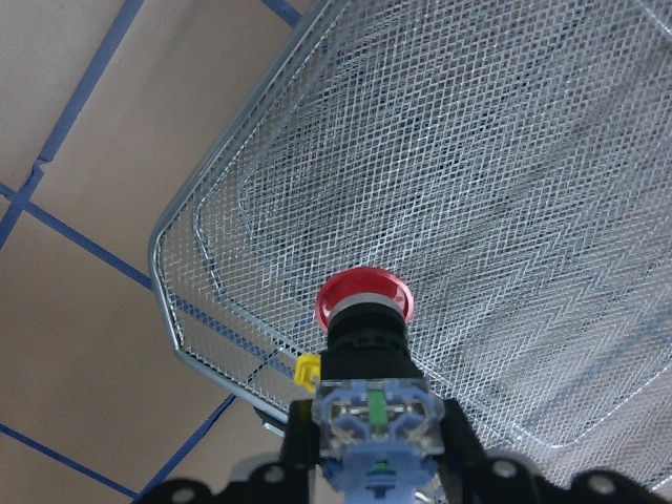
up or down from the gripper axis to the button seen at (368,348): Up.
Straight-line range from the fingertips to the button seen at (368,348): 26 millimeters.
